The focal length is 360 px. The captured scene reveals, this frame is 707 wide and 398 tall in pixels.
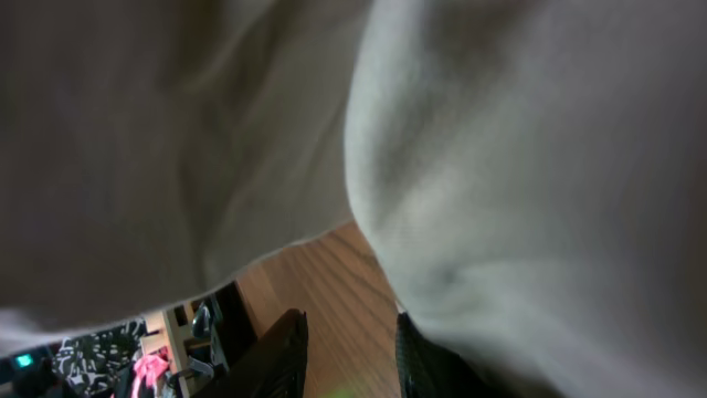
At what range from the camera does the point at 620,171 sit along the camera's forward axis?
63 millimetres

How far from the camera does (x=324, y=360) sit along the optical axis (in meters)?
0.191

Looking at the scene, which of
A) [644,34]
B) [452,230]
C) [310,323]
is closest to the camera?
[644,34]

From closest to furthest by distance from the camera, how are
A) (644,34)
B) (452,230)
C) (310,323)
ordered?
(644,34) → (452,230) → (310,323)

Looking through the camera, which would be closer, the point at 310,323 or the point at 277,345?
the point at 277,345

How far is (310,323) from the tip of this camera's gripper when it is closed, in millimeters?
109

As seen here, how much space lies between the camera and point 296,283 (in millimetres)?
204

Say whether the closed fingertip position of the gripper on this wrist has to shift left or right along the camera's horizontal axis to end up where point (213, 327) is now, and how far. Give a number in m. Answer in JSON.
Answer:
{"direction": "left", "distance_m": 0.116}

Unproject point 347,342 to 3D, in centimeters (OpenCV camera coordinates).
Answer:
(-0.1, 6.7, 16.7)

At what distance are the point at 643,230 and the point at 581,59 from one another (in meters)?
0.032

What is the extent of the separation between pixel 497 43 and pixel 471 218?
3.6 centimetres

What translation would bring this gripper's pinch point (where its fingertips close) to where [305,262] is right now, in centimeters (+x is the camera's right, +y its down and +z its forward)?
(-2.3, -0.1, 9.4)

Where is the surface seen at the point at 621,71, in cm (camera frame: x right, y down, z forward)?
(4.7, -2.2, 6.2)

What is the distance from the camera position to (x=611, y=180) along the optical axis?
0.064m

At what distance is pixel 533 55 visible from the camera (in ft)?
0.228

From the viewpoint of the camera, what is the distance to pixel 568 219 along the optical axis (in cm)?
6.8

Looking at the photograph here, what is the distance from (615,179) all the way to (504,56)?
0.031m

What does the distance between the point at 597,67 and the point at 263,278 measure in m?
0.229

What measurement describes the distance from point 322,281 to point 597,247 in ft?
0.427

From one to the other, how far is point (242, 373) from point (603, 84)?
8.1cm

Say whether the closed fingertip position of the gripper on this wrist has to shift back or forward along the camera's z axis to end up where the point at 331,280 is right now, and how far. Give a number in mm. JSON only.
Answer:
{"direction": "forward", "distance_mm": 74}

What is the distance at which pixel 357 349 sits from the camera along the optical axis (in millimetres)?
160

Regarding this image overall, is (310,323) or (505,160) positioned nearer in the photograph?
(505,160)

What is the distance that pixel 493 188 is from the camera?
0.247 feet

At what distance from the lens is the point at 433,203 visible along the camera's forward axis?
0.083 metres

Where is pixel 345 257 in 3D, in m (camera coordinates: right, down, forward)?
(-0.002, 0.026, 0.155)

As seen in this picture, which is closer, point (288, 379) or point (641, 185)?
point (641, 185)
